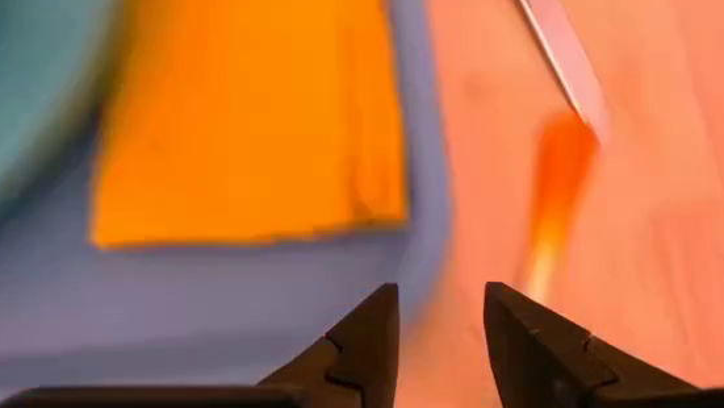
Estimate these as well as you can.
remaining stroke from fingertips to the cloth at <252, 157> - 7 cm
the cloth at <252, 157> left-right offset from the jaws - left by 7 cm
